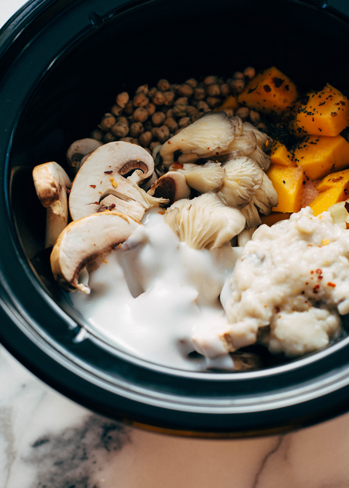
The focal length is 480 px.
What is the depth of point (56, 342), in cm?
24.2
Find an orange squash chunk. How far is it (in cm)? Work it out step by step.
Location: (269, 92)
Edges: (237, 96), (296, 89)
Size in pixels = sqrt((296 - 237)**2 + (96 - 89)**2) = 59 px
Actual size ~ 4.1 cm
Depth = focal length * actual size / size in pixels = 480 * 4.1 / 59 = 33.4 cm
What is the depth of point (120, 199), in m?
0.303
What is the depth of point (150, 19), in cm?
30.4
